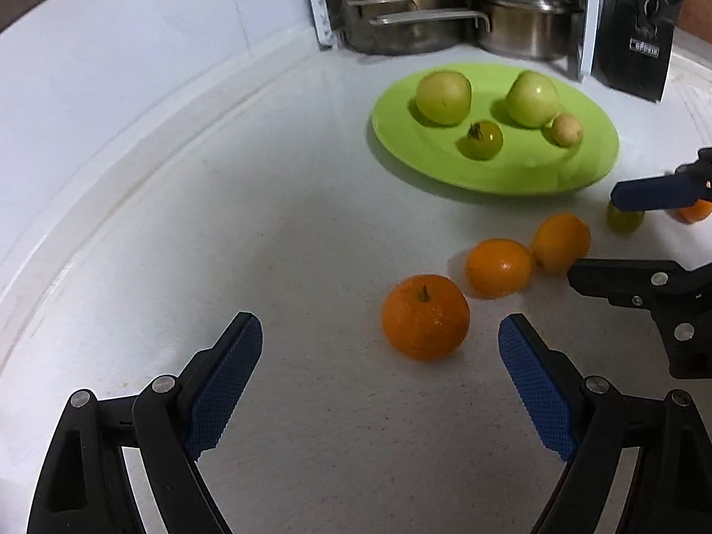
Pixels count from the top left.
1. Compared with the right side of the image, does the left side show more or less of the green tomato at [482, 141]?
less
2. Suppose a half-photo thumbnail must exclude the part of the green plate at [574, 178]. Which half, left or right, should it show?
left
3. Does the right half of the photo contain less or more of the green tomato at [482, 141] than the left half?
more
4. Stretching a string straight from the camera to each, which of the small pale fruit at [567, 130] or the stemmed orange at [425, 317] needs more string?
the small pale fruit
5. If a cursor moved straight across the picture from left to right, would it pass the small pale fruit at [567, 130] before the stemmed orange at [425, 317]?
no
